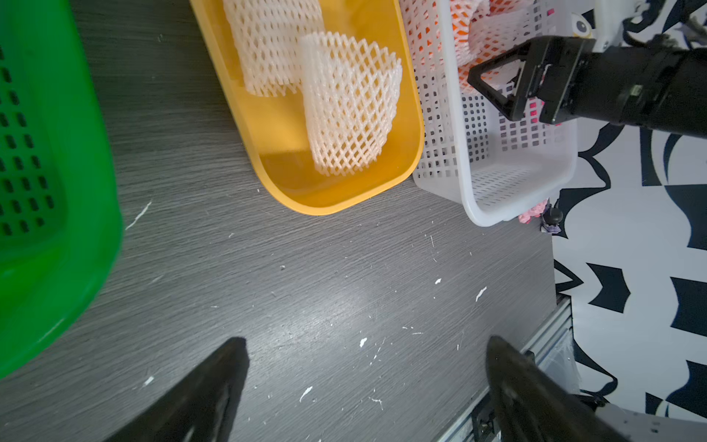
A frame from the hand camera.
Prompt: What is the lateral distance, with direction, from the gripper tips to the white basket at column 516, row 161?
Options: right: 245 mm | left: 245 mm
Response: right: 245 mm

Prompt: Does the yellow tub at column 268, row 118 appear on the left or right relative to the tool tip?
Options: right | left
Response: left

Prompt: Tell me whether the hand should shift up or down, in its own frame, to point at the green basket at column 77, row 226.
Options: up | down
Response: up

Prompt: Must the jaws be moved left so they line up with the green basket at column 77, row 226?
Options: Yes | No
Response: Yes

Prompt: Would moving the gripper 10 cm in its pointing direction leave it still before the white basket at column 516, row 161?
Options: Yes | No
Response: Yes

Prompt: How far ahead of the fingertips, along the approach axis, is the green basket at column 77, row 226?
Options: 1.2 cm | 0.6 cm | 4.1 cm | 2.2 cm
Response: 2.2 cm

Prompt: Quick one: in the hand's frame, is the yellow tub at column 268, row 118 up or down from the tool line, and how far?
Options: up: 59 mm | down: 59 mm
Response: up: 59 mm

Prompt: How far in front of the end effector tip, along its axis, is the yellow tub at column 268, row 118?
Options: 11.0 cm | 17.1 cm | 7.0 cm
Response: 17.1 cm

